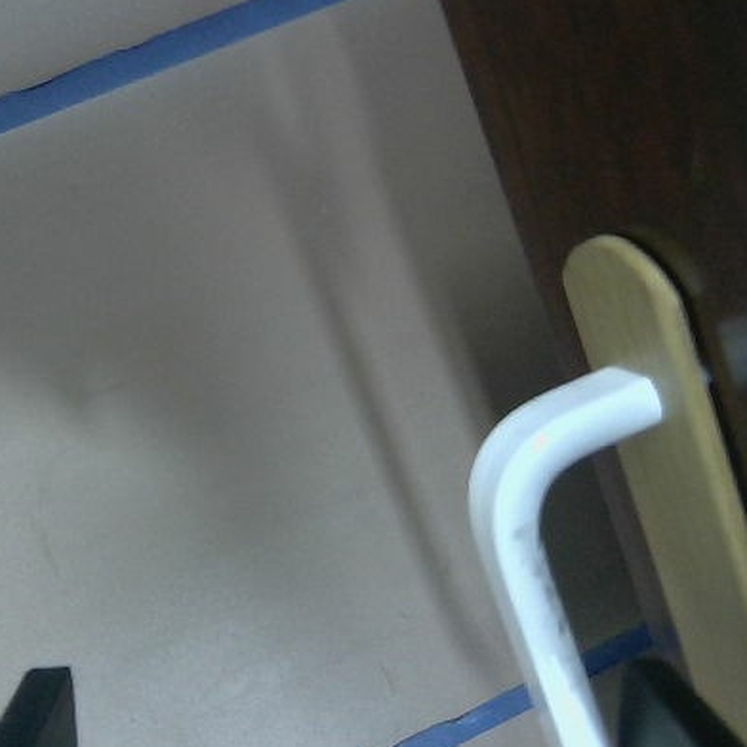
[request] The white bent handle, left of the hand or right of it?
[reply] Right
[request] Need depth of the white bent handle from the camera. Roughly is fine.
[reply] Around 17 cm
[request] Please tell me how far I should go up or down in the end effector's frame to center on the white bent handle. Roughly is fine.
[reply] Up: 5 cm
